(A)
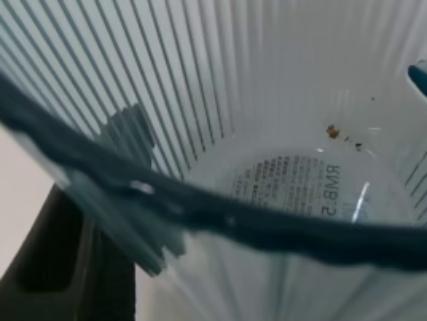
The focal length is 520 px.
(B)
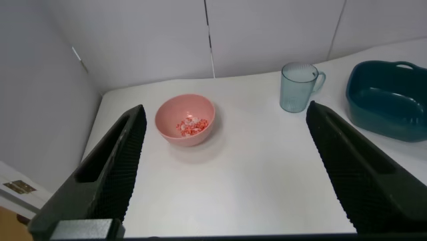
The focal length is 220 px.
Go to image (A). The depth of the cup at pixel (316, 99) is 0.15 m.
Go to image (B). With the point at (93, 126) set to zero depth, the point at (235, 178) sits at -0.17 m.
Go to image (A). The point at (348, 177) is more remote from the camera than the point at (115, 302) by 0.06 m.
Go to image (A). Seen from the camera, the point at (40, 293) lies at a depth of 0.08 m.
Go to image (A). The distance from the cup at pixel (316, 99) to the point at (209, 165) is 0.04 m.
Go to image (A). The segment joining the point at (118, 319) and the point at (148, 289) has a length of 0.06 m.
